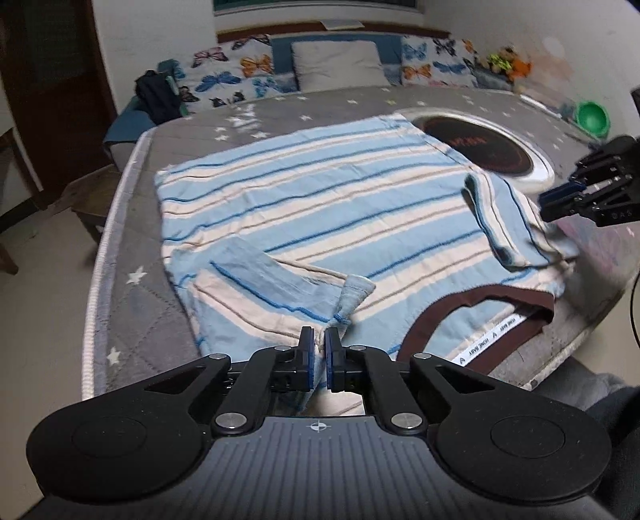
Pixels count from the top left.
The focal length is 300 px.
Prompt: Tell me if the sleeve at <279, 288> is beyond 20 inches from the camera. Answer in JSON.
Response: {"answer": false}

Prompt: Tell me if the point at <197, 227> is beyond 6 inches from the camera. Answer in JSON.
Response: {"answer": true}

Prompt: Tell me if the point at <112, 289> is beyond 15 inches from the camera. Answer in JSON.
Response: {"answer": false}

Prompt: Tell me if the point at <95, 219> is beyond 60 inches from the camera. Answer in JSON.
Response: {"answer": false}

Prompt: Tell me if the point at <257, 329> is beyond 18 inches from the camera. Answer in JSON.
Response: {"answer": false}

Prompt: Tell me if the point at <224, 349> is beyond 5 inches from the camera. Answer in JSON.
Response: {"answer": true}

